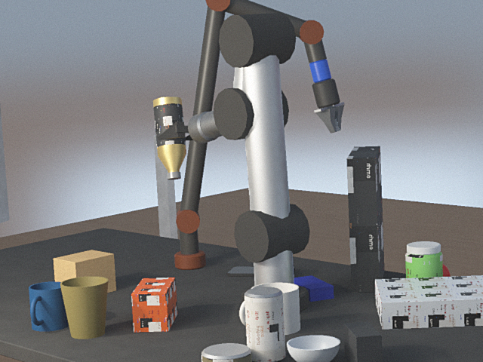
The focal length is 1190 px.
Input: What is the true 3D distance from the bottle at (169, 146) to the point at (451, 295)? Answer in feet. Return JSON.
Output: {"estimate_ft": 2.3}
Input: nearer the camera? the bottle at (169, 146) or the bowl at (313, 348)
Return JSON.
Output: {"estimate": "bowl"}
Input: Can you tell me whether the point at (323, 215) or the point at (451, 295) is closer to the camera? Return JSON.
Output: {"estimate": "point at (451, 295)"}
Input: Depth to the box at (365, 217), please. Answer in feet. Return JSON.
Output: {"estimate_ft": 8.2}
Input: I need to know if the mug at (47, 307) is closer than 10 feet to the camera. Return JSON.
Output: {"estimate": true}
